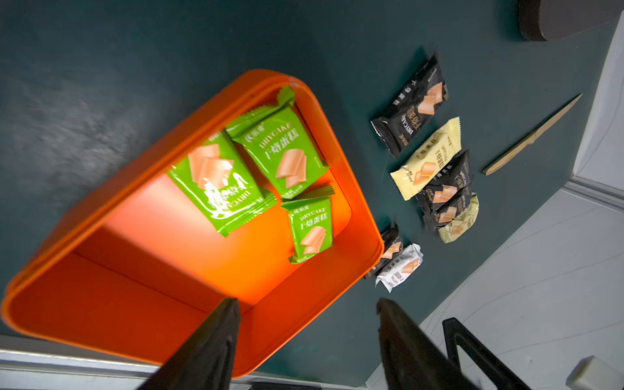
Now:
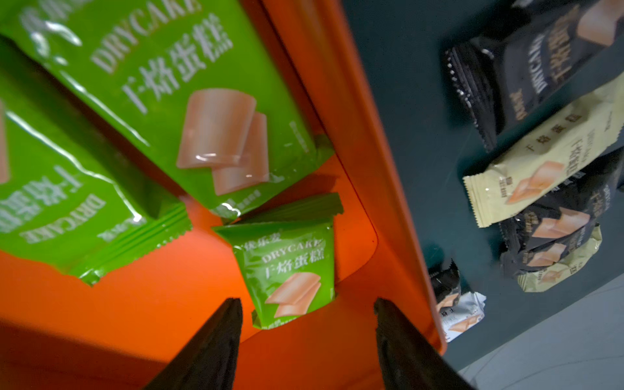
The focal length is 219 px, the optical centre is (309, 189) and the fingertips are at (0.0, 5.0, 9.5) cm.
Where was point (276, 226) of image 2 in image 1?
[306, 201]
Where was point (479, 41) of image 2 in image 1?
[381, 118]
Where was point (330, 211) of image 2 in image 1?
[329, 193]
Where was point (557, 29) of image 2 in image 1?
[409, 112]
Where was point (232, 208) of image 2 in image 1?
[291, 193]
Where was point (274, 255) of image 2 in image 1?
[305, 217]
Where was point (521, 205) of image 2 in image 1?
[421, 185]
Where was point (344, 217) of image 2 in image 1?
[335, 196]
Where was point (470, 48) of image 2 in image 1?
[378, 121]
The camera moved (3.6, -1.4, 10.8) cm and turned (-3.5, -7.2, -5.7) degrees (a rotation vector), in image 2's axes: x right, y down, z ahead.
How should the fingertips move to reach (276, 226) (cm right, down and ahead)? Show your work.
Match in image 1: (306, 201)
Lens distortion: small
With the camera's turn undone = (306, 201) rotated by (3.5, 7.2, 5.7) degrees = (333, 189)
Shift in x = 333 - 276 = 57 px
Pixels from centre = 333 - 309 = 24 px
Depth = (focal length * move right - pixels from centre * move ahead) / shift = (219 * 3.6 - 24 * 10.8) / 57 = (788.4 - 259.2) / 57 = 529.2 / 57 = 9.3 cm
Right of the camera: about -1.4 cm
Down from the camera: about 1.4 cm
Offset = (right, down, depth) - fingertips = (-1.4, 1.4, 9.3) - (0.0, 5.0, 9.5) = (-1.4, -3.6, -0.2) cm
Would closing now pinch that exact spot? no
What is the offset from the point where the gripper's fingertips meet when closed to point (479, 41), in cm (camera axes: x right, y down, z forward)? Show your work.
Match in image 1: (381, 118)
Lens distortion: small
With the camera's turn undone = (381, 118) rotated by (3.5, 7.2, 5.7) degrees = (423, 108)
Shift in y = 108 - 41 = 67 px
Pixels from centre = 108 - 189 = -81 px
Depth = (focal length * move down - pixels from centre * move ahead) / shift = (219 * (-1.4) - (-81) * 10.8) / 67 = (-306.6 - (-874.8)) / 67 = 568.2 / 67 = 8.5 cm
Right of the camera: about 6.6 cm
Down from the camera: about -5.4 cm
Offset = (right, down, depth) - fingertips = (6.6, -5.4, 8.5) - (0.0, 5.0, 9.5) = (6.6, -10.4, -1.0) cm
Would closing now pinch that exact spot? no
